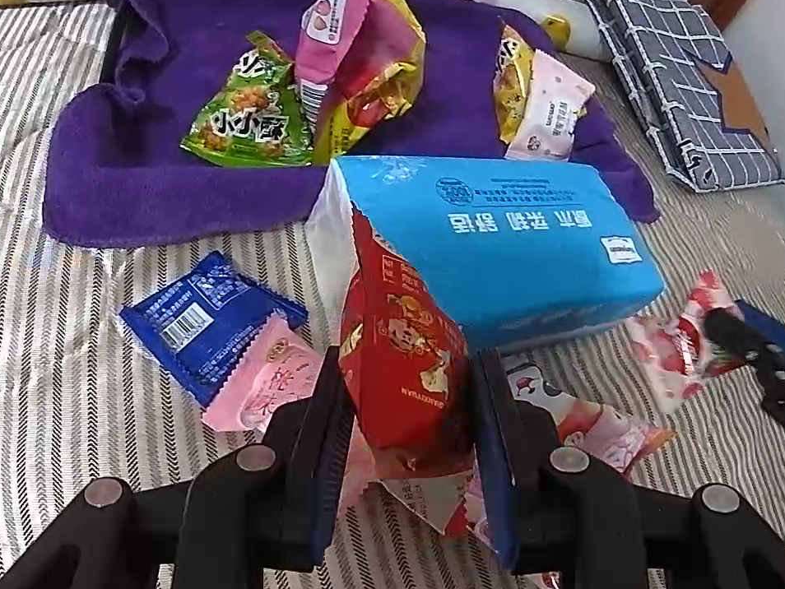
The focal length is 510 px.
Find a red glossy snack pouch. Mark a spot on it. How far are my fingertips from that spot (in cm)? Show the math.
Where the fingertips would meet: at (411, 366), depth ~ 13.1 cm
Red glossy snack pouch: at (400, 352), depth ~ 9.9 cm
Ahead = object depth - fingertip depth = 9.9 - 13.1 = -3.2 cm
Right of the fingertips ~ -0.2 cm
Down from the fingertips ~ -1.1 cm
Total distance = sqrt(ahead**2 + right**2 + down**2) = sqrt((-3.2)**2 + (-0.2)**2 + (-1.1)**2) = 3.4 cm
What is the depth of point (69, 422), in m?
0.154
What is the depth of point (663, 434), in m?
0.187
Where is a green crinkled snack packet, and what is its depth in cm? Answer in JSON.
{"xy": [253, 122], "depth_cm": 23.9}
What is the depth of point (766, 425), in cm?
28.1
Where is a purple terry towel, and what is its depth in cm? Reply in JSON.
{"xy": [121, 182], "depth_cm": 18.7}
